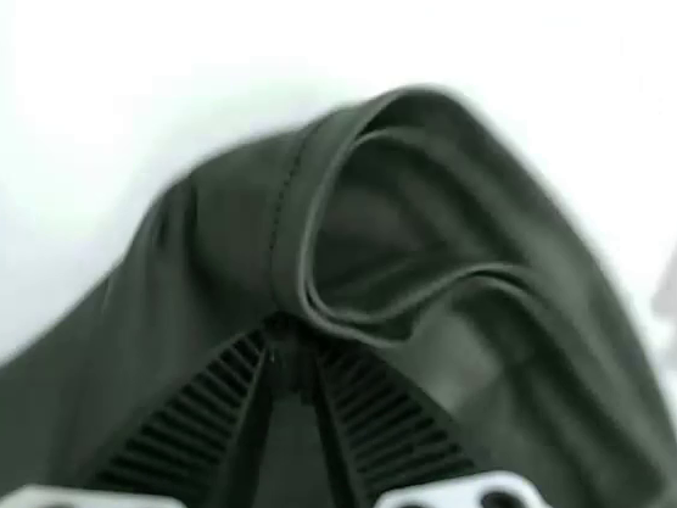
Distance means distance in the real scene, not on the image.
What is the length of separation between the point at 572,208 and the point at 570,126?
2.5cm

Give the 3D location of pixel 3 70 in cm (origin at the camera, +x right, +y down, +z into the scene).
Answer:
(-9.7, -5.3, 15.8)

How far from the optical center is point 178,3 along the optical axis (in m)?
0.159

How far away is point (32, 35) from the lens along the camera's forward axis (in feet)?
0.516

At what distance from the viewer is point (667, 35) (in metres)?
0.168

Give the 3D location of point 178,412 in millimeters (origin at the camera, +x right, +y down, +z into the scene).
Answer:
(-27, 27, 94)

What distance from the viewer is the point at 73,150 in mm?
162

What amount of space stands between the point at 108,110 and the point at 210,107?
2.9 centimetres

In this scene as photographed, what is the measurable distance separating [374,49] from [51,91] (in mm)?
95

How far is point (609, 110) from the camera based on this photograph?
170 millimetres

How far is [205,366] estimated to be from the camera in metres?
0.105

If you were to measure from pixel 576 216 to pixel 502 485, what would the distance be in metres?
0.116

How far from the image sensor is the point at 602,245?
17.4 centimetres

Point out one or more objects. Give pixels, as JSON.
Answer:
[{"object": "stitched hem", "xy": [305, 219]}]

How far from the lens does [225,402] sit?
9.9 cm
